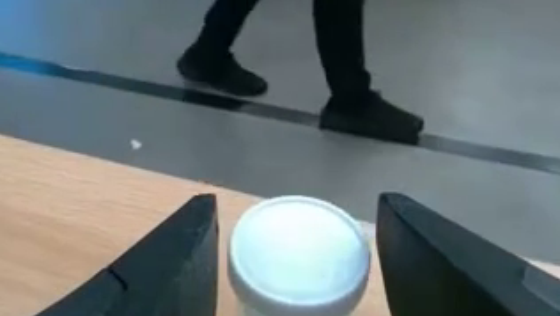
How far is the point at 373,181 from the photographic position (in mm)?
1661

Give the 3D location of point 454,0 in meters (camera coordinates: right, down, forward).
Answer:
(0.775, -0.700, 2.548)

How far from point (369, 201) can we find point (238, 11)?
0.726 metres

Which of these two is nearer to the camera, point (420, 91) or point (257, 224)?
point (257, 224)

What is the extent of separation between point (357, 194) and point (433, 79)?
26.92 inches

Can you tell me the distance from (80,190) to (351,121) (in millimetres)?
1625

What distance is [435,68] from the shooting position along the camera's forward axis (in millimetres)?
2126

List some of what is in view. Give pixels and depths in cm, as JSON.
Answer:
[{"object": "white cap", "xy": [298, 258], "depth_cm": 10.3}]

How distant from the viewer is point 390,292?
10.0cm

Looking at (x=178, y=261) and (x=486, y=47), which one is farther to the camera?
(x=486, y=47)

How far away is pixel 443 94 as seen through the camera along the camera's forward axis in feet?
6.565

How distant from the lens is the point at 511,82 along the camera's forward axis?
2.077 meters

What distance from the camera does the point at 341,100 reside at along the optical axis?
1767mm

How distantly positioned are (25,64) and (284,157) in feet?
3.435

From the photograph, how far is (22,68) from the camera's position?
79.32 inches

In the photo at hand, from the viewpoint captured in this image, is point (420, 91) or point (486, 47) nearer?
point (420, 91)

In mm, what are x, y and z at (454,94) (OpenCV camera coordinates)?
(601, -220, 2004)

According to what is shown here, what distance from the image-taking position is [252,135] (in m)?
1.789
